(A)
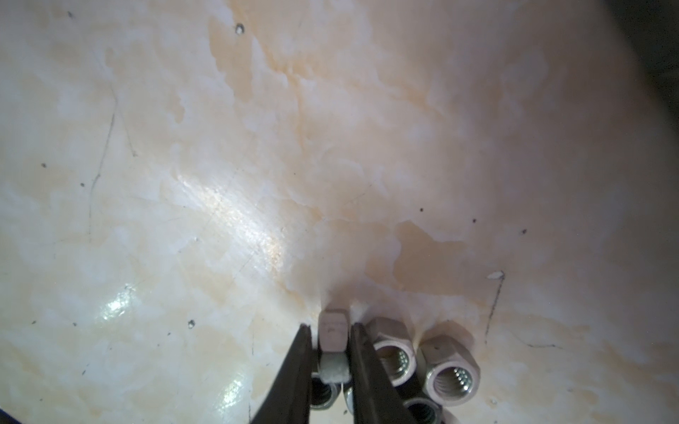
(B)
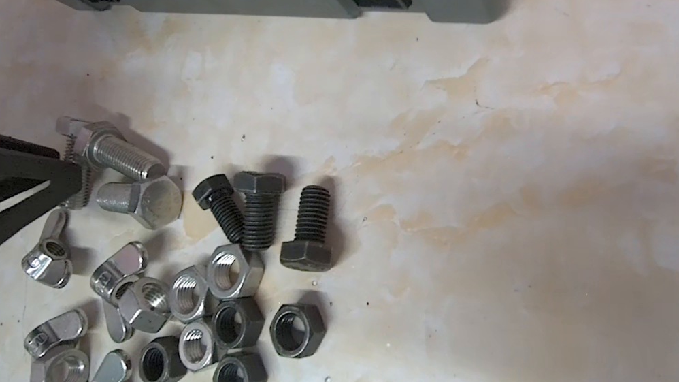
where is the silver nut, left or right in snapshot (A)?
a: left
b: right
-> b
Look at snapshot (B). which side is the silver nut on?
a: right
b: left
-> b
